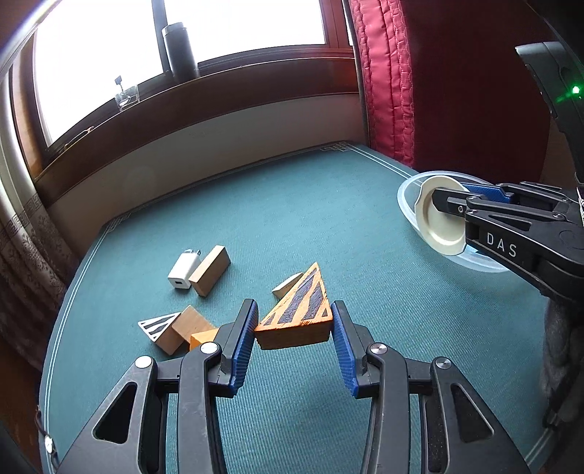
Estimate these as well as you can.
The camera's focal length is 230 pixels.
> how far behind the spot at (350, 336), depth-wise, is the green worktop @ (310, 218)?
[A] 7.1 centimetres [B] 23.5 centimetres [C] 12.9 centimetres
B
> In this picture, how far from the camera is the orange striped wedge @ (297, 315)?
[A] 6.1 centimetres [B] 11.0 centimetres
B
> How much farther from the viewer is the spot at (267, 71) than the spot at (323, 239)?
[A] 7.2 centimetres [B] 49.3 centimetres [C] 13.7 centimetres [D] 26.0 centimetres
C
